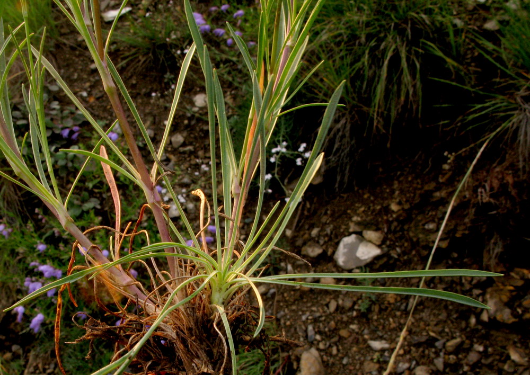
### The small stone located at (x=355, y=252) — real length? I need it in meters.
about 0.040 metres

